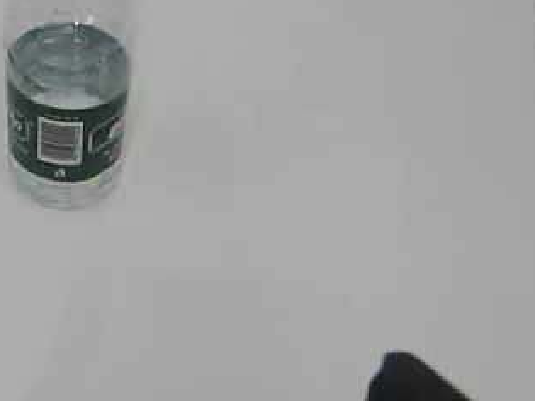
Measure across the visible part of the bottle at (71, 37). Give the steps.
Real span: about 5.7 cm
Opposite edges: (5, 37), (133, 37)
Span in the image = 133 - 5 = 128 px
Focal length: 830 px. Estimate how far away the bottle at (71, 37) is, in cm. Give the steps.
Depth = focal length * real span / span in the image = 830 * 5.7 / 128 = 37.0 cm
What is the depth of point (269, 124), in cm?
50.0
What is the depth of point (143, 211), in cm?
44.9
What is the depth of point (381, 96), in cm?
52.8
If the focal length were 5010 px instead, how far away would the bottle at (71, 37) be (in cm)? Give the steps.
Depth = focal length * real span / span in the image = 5010 * 5.7 / 128 = 223.1 cm
